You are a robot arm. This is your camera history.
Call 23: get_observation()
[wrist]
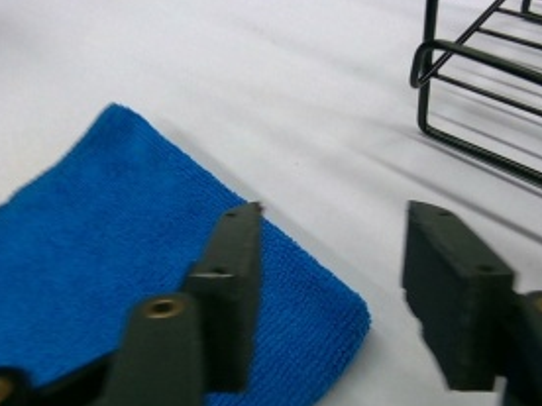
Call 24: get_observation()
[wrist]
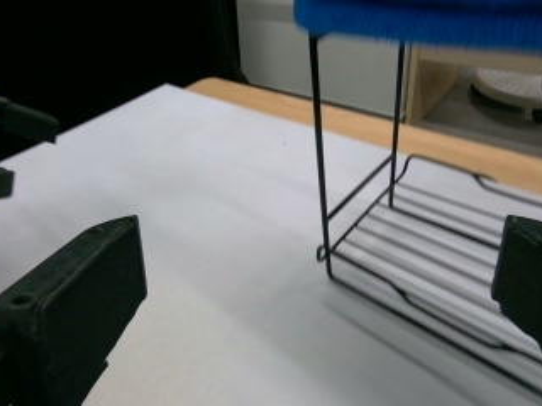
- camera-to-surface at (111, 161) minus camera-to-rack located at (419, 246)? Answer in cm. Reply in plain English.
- Relative to the camera, the surface at (111, 161) is deeper than the rack located at (419, 246) by 18.8 cm.
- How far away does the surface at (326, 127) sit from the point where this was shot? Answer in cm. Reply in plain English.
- The estimated depth of the surface at (326, 127) from the camera is 52.8 cm.
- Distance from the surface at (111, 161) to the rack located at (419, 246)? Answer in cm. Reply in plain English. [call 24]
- Measured point to point, the rack located at (419, 246) and the surface at (111, 161) are 40.7 cm apart.
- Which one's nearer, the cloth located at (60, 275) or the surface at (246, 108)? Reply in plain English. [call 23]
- Looking at the cloth located at (60, 275) and the surface at (246, 108), what sits nearer the lens is the cloth located at (60, 275).
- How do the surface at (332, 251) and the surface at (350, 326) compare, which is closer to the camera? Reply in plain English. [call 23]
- Looking at the surface at (332, 251) and the surface at (350, 326), what sits nearer the lens is the surface at (350, 326).
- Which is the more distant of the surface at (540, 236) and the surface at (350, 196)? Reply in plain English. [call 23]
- Checking the surface at (540, 236) against the surface at (350, 196), the farther from the camera turns out to be the surface at (350, 196).
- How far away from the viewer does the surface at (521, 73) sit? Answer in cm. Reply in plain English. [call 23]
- Measured from the camera, the surface at (521, 73) is 12.5 cm away.
